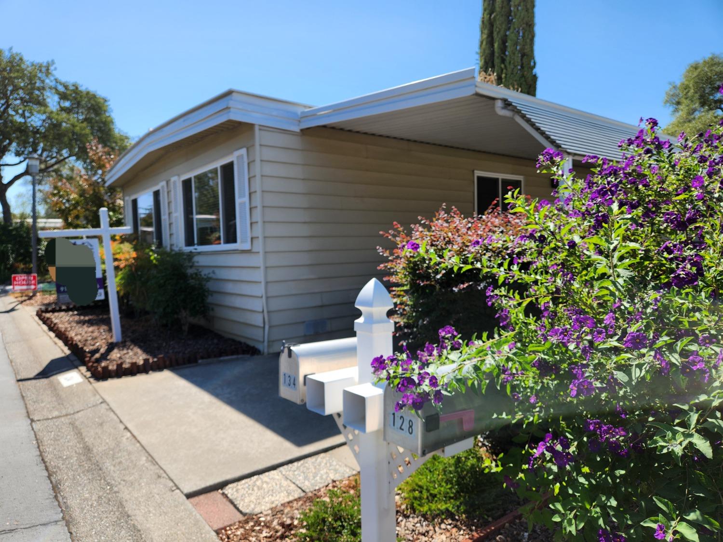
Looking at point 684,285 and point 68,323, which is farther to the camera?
point 68,323

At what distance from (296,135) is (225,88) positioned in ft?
3.48

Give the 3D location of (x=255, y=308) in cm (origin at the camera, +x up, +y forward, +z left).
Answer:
(-49, 657, 141)

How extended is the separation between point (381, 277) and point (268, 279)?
1.92m

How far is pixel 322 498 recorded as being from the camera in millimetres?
2893

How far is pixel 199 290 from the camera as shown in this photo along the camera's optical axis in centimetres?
726

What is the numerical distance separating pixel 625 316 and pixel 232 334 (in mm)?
6323

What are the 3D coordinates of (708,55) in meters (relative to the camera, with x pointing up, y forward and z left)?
(8.47, 19.41, -13.63)

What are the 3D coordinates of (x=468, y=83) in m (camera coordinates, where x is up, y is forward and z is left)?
(1.84, 4.84, -1.05)

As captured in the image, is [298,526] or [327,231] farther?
[327,231]

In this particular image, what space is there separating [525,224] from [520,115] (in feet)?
12.3

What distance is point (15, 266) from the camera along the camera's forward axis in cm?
1930

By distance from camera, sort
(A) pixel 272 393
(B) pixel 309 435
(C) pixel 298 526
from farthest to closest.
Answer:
(A) pixel 272 393 → (B) pixel 309 435 → (C) pixel 298 526

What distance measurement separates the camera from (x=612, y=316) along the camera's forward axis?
150cm

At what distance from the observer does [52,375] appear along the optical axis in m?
5.84

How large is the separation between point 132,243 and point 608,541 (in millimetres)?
10298

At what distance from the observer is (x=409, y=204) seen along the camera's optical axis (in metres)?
7.88

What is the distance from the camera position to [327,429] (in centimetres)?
399

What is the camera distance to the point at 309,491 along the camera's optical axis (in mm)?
3023

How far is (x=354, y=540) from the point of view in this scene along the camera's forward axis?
8.00 ft

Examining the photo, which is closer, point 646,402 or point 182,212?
point 646,402

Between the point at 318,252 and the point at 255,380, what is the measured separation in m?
2.18

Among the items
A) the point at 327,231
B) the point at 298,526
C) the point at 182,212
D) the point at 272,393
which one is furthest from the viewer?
the point at 182,212
